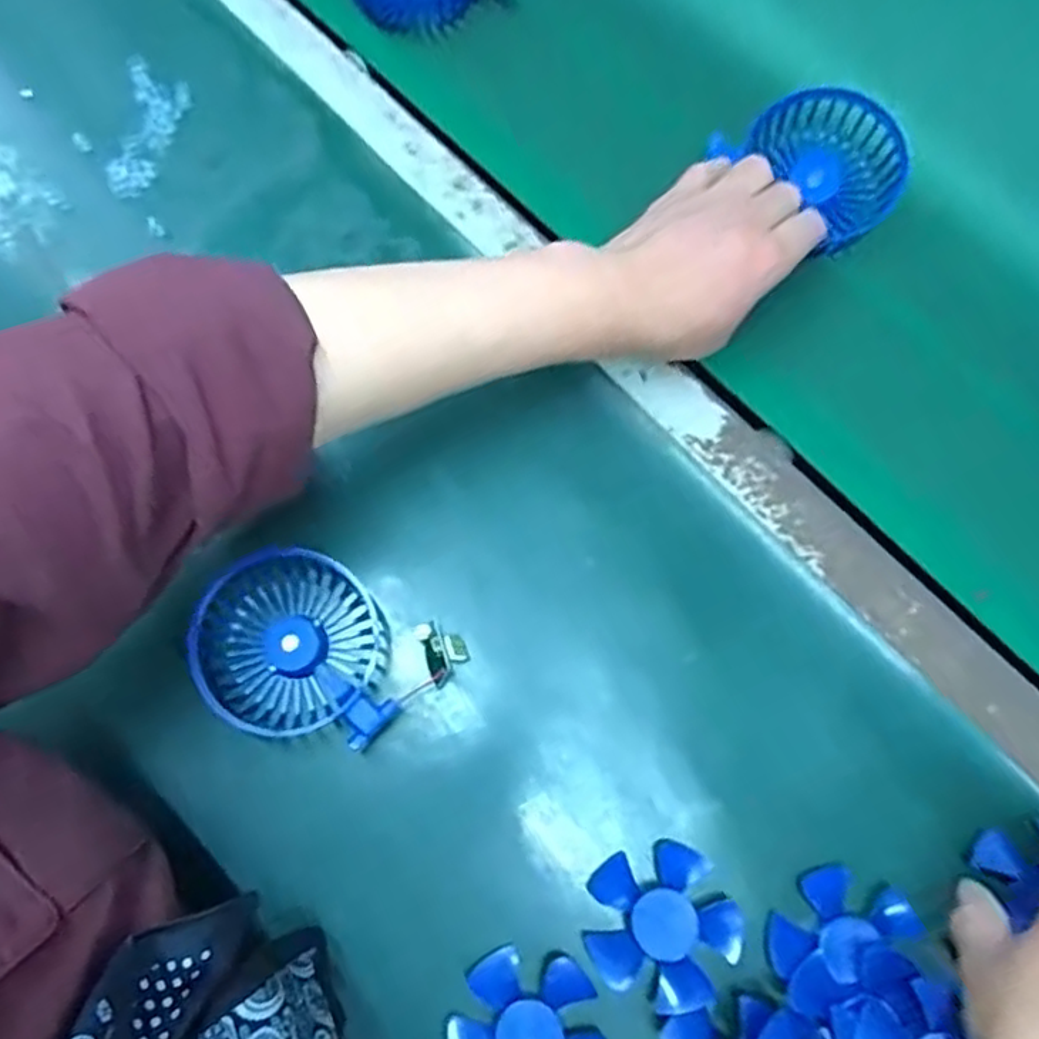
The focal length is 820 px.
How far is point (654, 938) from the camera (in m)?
0.385
